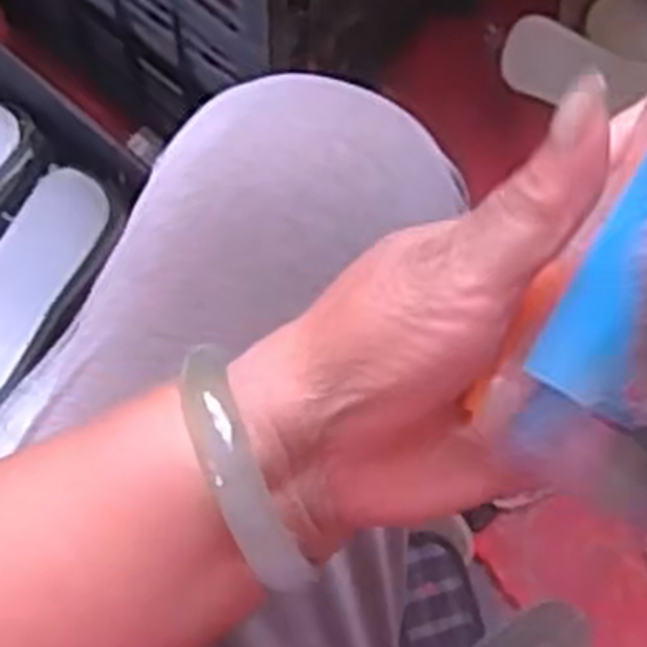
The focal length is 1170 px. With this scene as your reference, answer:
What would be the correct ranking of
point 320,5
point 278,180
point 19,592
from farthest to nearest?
point 320,5 → point 278,180 → point 19,592

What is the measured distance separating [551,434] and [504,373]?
0.85 inches

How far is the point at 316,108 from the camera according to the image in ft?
1.342

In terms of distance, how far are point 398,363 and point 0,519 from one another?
112 mm

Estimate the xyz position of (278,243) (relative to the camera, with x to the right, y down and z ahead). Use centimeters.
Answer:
(-1.5, -2.6, 39.3)

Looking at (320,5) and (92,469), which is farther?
(320,5)

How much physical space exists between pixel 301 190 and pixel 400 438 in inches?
4.60

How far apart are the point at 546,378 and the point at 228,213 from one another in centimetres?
13.4

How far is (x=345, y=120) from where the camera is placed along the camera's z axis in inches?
15.99

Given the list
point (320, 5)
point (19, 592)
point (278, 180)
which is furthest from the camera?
point (320, 5)

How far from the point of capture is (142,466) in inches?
11.97

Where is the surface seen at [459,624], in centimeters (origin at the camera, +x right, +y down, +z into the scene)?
(9.7, 21.3, 81.8)

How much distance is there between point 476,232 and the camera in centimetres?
29.0

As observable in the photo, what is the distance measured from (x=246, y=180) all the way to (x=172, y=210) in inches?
1.08

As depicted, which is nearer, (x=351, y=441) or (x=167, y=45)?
(x=351, y=441)

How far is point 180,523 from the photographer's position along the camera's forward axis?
30.4 centimetres

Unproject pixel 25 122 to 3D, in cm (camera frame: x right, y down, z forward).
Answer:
(-19.9, -13.4, 78.6)

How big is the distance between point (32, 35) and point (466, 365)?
2.337 ft

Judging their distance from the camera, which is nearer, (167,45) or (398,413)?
(398,413)

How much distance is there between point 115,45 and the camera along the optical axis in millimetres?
829

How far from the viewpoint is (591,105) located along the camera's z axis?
0.912 ft

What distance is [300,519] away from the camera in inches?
12.37

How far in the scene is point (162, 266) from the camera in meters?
0.400
